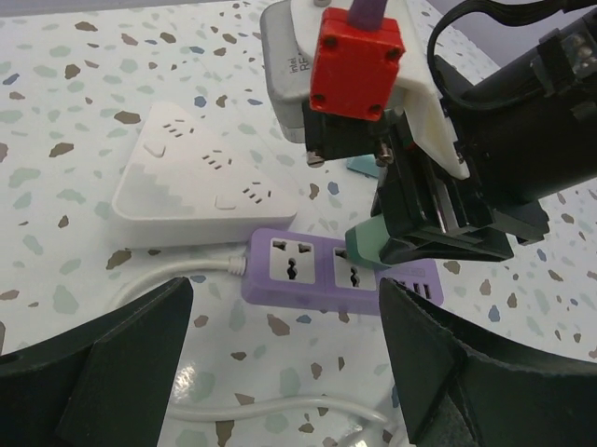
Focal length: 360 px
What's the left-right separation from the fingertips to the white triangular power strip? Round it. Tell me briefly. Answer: Around 7 centimetres to the left.
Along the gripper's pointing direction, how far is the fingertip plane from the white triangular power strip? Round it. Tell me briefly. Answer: 11 centimetres or so.
